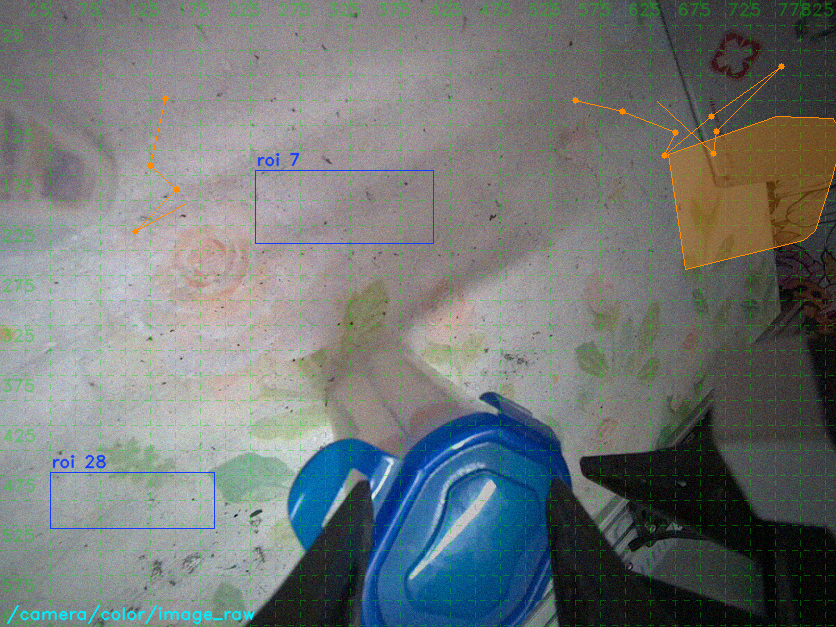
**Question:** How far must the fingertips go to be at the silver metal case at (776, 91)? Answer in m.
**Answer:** 0.411

